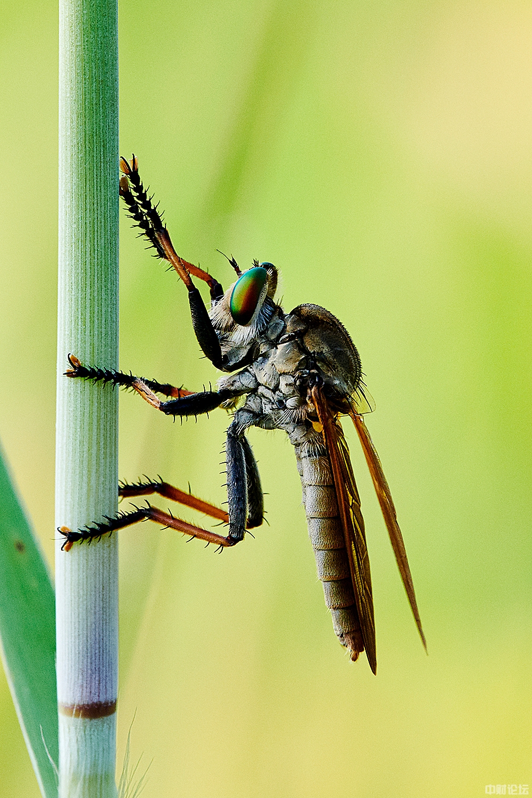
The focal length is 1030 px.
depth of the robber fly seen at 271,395 about 2.2 inches
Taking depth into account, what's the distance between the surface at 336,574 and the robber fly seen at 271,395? about 0.4 inches
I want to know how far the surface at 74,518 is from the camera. about 1.3 inches
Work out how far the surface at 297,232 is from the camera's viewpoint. about 2.3 inches
